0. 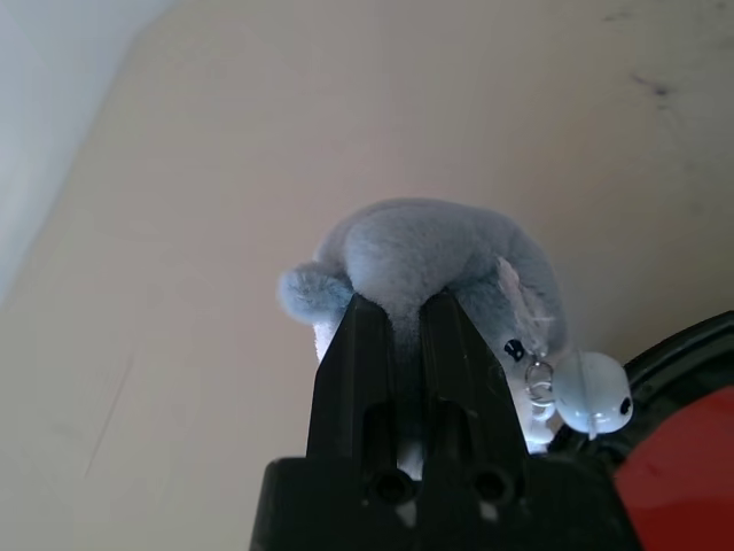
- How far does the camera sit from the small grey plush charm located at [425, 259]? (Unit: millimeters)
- 116 millimeters
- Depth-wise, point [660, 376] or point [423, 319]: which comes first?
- point [423, 319]
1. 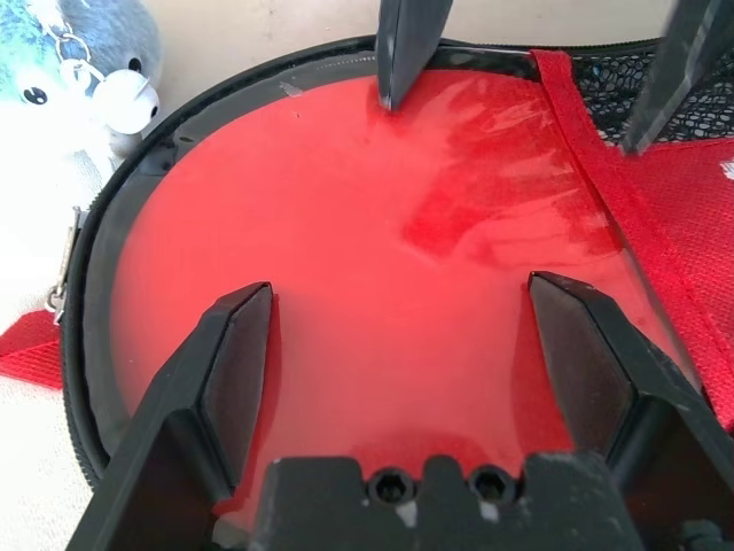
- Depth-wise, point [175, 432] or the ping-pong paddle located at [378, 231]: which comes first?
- point [175, 432]
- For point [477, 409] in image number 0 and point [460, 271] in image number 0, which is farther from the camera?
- point [460, 271] in image number 0
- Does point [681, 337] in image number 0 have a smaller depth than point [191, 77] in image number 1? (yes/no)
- yes
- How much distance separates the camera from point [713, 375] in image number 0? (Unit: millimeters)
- 123 millimeters
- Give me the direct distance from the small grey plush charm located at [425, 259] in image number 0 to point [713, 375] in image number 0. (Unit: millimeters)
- 86 millimeters
